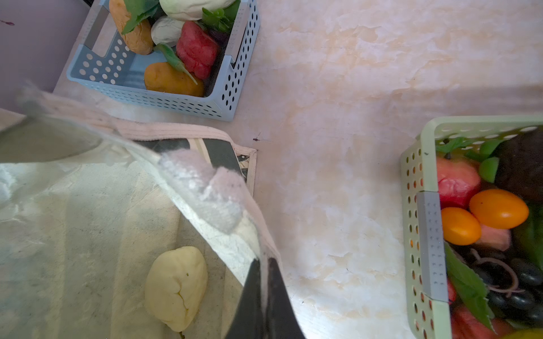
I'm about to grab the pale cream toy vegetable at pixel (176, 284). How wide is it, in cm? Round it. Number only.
7
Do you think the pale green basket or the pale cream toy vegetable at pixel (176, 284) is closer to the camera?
pale green basket
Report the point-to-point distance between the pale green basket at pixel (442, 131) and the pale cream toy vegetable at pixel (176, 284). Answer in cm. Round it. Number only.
31
